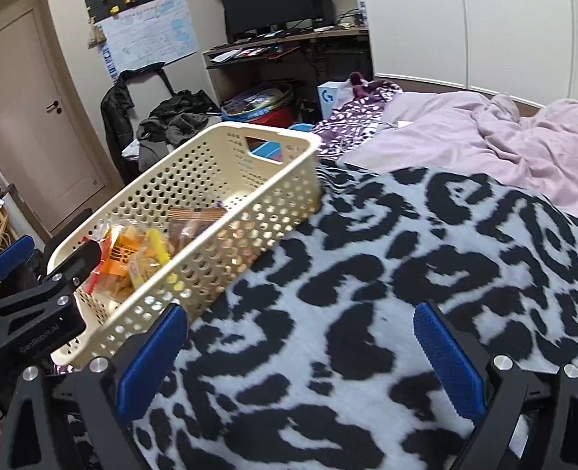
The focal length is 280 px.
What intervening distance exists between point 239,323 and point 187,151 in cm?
24.5

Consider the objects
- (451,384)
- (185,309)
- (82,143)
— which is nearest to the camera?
(451,384)

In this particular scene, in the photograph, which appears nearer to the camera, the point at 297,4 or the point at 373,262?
the point at 373,262

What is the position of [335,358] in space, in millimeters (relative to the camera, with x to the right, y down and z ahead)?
(27, 73, 153)

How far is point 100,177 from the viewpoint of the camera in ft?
7.700

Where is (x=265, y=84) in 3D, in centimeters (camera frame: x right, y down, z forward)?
(-18.3, -111.9, 189.3)

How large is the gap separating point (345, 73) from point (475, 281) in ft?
4.416

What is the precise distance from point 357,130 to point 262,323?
0.880 metres

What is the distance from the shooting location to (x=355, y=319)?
16.9 centimetres

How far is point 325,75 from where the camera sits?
1.386m

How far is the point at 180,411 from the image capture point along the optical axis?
0.144 meters

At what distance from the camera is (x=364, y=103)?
1.080 meters

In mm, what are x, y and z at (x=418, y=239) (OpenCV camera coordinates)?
(98, 4, 199)

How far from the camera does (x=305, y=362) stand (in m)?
0.156

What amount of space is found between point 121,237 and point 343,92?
119.5 cm

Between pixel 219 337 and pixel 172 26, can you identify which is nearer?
pixel 219 337

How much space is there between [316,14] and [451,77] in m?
0.900

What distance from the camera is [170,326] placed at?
3.73 inches

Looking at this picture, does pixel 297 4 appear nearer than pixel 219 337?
No

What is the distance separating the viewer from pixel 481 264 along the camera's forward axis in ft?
0.553

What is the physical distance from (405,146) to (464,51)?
0.702 m

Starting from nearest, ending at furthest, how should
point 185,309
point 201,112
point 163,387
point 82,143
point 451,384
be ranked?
point 451,384 < point 163,387 < point 185,309 < point 201,112 < point 82,143

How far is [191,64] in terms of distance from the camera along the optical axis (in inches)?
72.06
